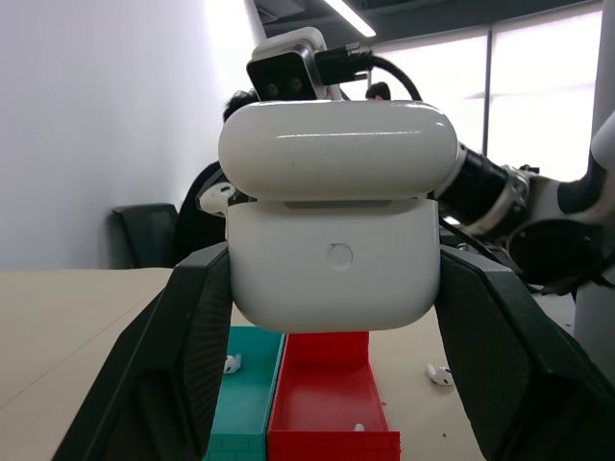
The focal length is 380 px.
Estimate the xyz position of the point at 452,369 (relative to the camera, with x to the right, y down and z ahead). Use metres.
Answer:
(0.034, 0.031, 0.086)

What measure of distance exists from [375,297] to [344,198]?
0.02 metres

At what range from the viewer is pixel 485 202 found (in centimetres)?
28.9

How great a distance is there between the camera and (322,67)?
0.23 meters

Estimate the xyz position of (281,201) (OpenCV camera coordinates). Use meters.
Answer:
(-0.005, -0.007, 0.086)

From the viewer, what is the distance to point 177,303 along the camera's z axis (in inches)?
2.70

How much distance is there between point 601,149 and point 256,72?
23.6 cm

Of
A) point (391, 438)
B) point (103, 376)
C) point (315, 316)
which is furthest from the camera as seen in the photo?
point (391, 438)

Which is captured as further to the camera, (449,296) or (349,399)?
(349,399)

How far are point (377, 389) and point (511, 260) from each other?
0.509 ft

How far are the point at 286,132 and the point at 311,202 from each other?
18mm

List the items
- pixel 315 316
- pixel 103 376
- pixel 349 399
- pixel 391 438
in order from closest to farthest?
pixel 103 376 < pixel 315 316 < pixel 391 438 < pixel 349 399

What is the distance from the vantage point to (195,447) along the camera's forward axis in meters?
0.07

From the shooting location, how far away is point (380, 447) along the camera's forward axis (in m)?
0.21

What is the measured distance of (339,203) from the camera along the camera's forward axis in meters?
0.09

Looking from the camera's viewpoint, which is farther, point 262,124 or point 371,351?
point 371,351

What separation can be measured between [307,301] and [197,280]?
25 millimetres

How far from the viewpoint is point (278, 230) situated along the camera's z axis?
0.09 m

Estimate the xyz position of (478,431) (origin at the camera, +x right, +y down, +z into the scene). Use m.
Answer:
(0.034, 0.039, 0.073)

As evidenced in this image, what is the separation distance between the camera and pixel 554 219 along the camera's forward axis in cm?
27.3

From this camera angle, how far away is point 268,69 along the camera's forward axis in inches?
8.99
